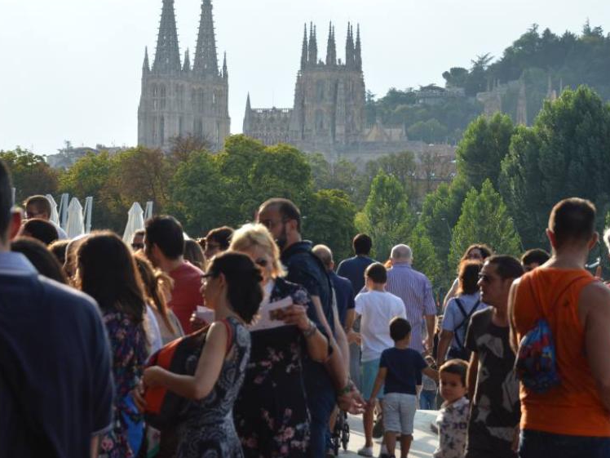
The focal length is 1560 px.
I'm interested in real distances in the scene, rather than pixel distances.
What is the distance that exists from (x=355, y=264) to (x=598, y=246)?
57591 millimetres

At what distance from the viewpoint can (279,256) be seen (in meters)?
7.21

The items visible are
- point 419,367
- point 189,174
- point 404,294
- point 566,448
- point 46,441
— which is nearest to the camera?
point 46,441

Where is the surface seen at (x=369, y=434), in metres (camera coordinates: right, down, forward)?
(0.52, 1.67, 12.69)

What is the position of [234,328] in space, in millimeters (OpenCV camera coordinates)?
(-273, 385, 6022)

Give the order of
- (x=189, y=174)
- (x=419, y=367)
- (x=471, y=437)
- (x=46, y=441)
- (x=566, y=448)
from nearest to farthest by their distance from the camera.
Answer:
1. (x=46, y=441)
2. (x=566, y=448)
3. (x=471, y=437)
4. (x=419, y=367)
5. (x=189, y=174)

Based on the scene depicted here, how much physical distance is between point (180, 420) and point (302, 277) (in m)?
1.49

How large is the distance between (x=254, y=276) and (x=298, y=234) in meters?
1.70

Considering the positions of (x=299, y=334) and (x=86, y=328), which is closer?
(x=86, y=328)

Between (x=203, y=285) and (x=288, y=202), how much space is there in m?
1.72

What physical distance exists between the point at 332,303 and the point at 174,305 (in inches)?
30.4

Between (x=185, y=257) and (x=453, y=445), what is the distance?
1907 mm

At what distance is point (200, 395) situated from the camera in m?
5.89

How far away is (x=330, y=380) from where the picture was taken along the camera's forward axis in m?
7.40

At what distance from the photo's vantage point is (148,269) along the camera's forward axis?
6717 millimetres

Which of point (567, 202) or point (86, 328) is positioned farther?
point (567, 202)

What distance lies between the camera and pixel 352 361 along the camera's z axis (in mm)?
13549

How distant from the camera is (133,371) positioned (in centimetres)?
597

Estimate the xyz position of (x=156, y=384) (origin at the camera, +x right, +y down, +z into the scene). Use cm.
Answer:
(-57, 60, 601)

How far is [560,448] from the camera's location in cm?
614

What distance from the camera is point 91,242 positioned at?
5.76m

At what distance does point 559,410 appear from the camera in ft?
20.2

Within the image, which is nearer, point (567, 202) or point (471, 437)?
point (567, 202)
